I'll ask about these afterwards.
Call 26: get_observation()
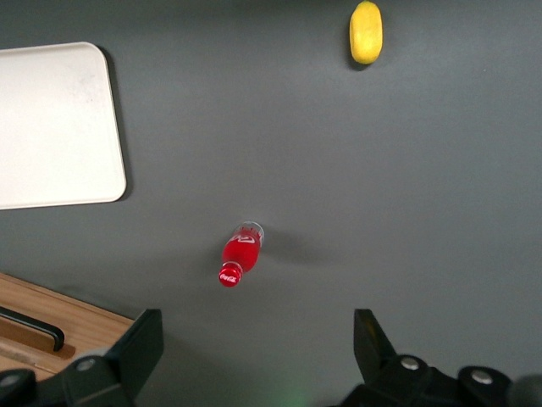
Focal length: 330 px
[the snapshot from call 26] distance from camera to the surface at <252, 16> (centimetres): 52.4
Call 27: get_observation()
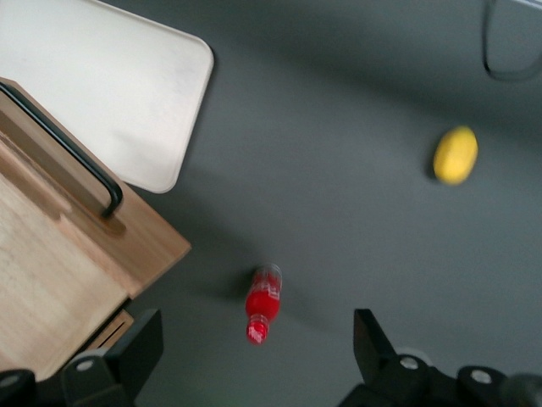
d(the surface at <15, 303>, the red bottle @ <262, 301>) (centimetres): 28.8
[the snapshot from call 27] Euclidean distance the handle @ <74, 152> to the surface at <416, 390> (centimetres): 31.3
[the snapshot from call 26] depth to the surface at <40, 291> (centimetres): 63.1
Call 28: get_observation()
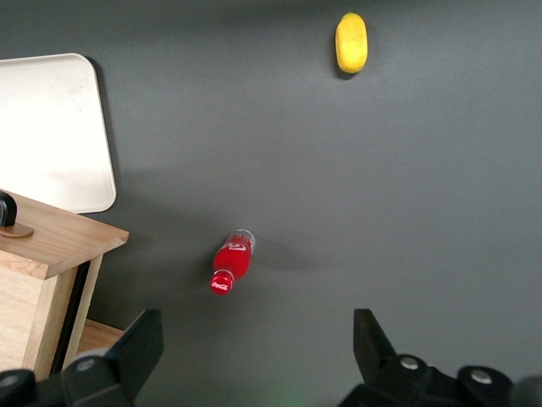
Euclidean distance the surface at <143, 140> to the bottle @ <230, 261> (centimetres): 27.9
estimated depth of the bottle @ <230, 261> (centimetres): 45.8
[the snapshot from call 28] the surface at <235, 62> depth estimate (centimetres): 54.4
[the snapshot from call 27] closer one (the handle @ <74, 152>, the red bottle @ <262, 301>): handle
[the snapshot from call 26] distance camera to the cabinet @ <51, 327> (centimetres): 52.9
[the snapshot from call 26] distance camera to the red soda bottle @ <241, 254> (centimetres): 45.5
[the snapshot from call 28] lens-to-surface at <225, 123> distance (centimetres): 56.2
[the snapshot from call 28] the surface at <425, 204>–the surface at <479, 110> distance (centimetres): 18.2
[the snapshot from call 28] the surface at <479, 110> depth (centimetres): 55.1
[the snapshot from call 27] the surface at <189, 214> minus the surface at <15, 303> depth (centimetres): 24.7
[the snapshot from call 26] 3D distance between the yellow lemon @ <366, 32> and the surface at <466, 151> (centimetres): 26.2
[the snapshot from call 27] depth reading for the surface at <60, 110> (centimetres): 56.6
